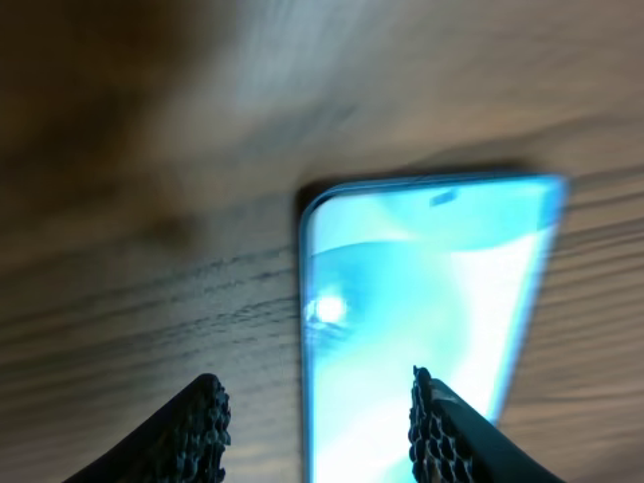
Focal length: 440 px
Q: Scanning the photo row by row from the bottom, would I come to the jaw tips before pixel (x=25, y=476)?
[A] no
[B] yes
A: A
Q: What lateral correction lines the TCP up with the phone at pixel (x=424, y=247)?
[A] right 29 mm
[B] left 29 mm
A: A
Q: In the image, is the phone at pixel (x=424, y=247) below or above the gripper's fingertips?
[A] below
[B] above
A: B
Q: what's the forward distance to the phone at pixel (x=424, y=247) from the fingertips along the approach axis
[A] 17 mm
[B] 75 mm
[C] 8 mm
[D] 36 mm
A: D
